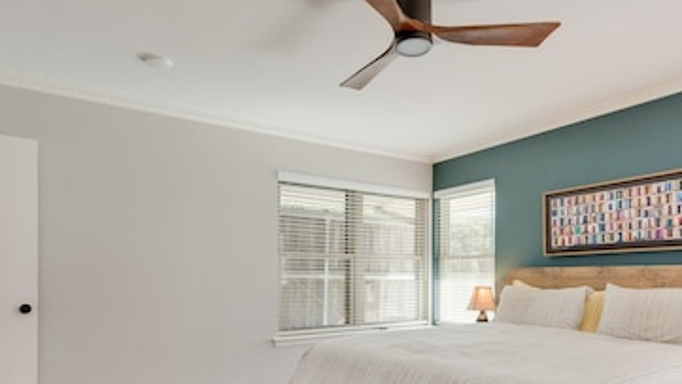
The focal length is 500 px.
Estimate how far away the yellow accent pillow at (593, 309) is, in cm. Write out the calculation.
Opposite edges: (597, 290), (588, 332)
Physical size ~ 30.6 cm
Size in pixels = sqrt((597 - 588)**2 + (332 - 290)**2) = 43 px
Depth = focal length * physical size / size in pixels = 500 * 30.6 / 43 = 355.8 cm
